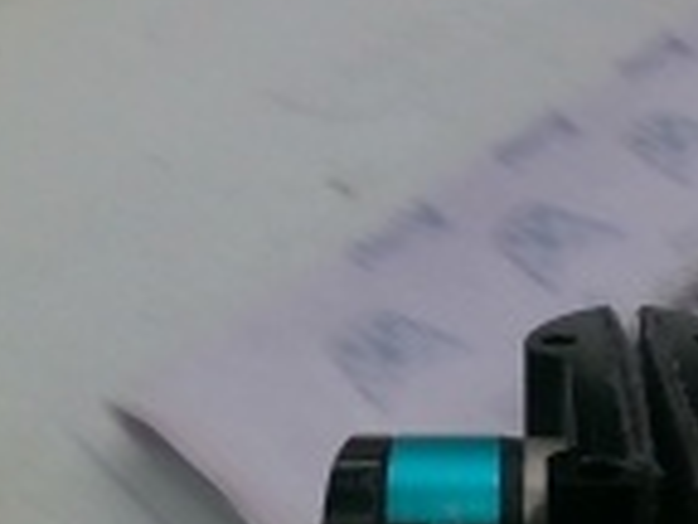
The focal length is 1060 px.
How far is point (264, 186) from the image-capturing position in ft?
1.002

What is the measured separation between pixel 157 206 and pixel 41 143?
0.174ft

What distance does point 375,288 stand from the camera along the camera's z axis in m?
0.267

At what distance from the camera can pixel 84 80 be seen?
0.361 m

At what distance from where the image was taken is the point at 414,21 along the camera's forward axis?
36.2 centimetres

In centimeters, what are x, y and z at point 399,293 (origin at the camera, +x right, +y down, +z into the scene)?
(1.3, 0.8, 26.4)

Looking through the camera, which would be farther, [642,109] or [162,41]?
[162,41]

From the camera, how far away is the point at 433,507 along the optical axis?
0.084 metres

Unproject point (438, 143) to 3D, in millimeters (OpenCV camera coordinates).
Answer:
(27, -34, 309)

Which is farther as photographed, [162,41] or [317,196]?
[162,41]

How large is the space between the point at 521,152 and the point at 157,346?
114 mm

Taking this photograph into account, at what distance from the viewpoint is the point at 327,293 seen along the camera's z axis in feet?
0.881

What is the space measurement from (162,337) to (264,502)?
0.062 m

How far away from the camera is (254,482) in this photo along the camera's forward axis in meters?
0.226

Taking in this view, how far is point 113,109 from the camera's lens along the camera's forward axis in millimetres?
345

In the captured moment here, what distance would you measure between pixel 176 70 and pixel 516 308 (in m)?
0.157

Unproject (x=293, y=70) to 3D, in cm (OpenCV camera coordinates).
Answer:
(-1.6, -6.0, 34.8)

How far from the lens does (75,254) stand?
29.4cm

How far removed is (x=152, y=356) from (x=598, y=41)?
6.93 inches

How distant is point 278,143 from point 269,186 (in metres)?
0.021
